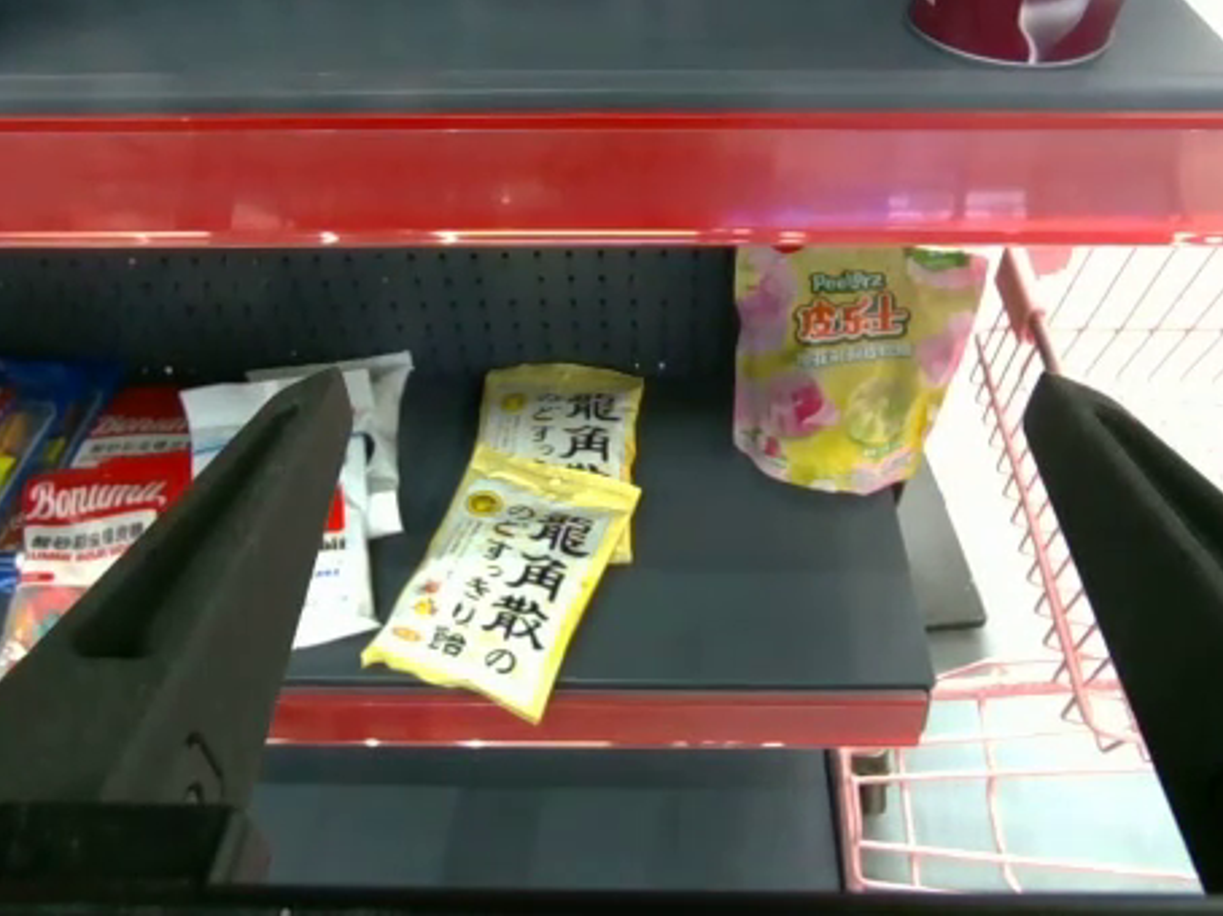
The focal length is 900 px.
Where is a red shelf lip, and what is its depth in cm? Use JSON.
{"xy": [599, 176], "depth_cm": 28.1}
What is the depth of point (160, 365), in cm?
77.8
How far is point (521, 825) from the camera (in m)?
0.909
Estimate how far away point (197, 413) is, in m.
0.680
